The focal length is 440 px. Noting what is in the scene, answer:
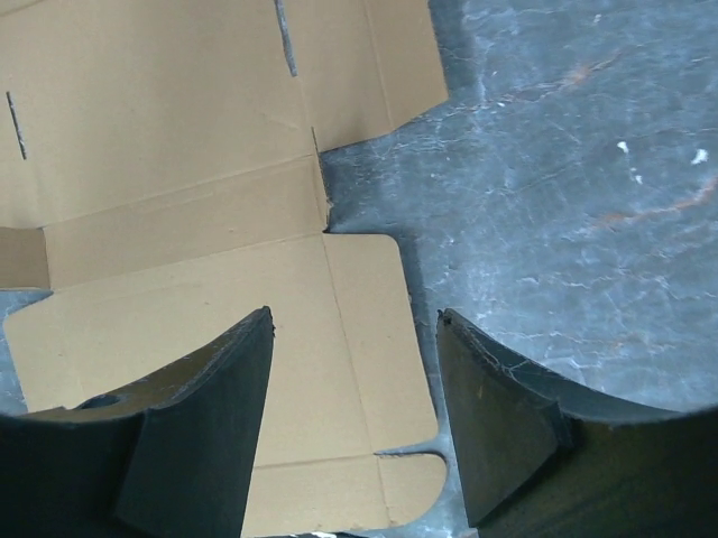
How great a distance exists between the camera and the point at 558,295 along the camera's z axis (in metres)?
0.311

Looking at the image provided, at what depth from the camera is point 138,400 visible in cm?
7.5

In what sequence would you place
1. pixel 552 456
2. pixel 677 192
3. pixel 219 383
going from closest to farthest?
pixel 552 456, pixel 219 383, pixel 677 192

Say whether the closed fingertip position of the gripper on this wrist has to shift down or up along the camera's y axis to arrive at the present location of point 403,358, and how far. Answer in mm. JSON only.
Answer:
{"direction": "down", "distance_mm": 50}

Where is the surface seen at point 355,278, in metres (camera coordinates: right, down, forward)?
(-0.003, 0.006, 0.336)

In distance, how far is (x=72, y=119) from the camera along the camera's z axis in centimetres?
36.8

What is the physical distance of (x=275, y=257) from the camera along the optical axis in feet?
1.137

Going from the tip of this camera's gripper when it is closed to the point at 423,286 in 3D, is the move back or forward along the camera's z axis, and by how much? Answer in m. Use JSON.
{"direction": "forward", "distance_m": 0.178}

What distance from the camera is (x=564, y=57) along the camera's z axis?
29.3cm

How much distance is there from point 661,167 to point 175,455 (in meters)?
0.334

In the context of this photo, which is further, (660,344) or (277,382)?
(277,382)

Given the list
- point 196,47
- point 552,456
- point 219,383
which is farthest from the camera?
point 196,47

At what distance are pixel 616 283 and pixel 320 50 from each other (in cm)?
27.0

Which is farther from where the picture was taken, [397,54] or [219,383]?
[397,54]

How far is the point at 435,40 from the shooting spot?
1.009 ft

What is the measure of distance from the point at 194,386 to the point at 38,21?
43.3 centimetres

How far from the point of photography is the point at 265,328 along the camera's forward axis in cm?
13.6

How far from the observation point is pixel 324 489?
35.9 cm

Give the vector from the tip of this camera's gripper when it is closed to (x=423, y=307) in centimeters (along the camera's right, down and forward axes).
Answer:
(5.0, 1.1, 18.0)

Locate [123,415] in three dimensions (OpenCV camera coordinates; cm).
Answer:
(-3.3, 2.1, 6.1)

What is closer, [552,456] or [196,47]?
[552,456]

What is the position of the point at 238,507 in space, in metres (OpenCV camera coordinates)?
(-0.030, 0.058, 0.107)

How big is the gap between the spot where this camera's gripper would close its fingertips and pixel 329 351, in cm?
20.4

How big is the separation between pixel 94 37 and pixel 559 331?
433 millimetres

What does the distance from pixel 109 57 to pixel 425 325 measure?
0.335 meters

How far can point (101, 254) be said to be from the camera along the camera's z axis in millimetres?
376
